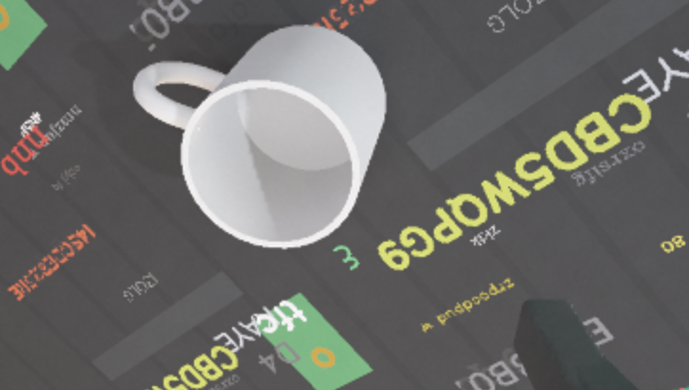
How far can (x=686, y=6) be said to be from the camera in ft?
1.17

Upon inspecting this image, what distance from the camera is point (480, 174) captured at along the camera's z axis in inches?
15.99

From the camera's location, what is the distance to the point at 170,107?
34.1 centimetres

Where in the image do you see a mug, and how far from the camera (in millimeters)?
[276, 137], 411 millimeters

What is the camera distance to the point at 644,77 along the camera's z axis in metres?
0.37

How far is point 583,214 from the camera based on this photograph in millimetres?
407
